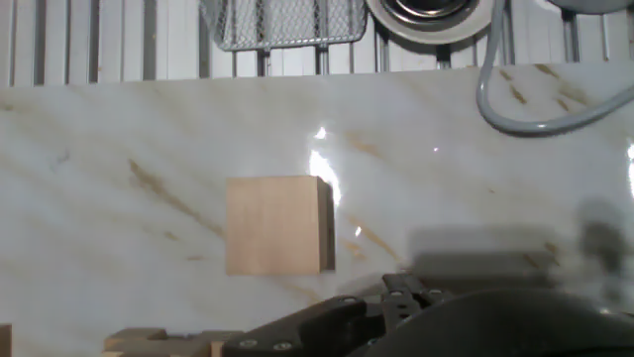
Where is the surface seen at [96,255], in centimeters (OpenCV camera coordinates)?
(-16.7, 5.5, 33.2)

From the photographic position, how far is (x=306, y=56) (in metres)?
0.34

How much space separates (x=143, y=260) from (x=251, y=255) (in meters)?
0.11

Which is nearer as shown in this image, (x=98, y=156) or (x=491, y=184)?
(x=491, y=184)

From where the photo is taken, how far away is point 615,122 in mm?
312

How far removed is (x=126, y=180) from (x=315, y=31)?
0.18 meters

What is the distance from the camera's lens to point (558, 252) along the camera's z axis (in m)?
0.30

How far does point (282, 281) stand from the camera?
0.32 m

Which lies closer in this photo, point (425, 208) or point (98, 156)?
point (425, 208)

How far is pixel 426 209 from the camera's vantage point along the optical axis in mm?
315

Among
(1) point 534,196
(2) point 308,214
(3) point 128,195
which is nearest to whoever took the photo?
(2) point 308,214

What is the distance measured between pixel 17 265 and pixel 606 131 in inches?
17.20

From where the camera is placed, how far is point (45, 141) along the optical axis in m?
0.35

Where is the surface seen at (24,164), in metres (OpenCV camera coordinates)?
(-0.230, -0.013, 0.345)

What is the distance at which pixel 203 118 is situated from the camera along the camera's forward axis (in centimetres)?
33.7

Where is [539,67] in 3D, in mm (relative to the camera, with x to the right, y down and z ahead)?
(153, -80, 320)

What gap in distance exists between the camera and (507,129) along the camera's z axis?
314 millimetres

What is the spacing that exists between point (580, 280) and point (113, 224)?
1.083 ft

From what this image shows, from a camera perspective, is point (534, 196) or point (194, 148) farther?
point (194, 148)

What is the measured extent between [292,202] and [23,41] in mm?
270

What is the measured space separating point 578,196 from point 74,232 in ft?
1.18

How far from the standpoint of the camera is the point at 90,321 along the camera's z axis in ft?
1.07

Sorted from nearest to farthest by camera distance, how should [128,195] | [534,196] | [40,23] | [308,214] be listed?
[308,214] → [534,196] → [128,195] → [40,23]
